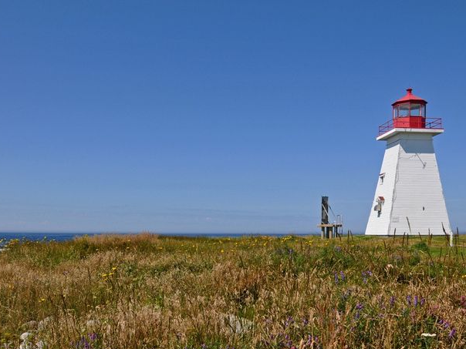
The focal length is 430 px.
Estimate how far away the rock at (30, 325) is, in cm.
516.8
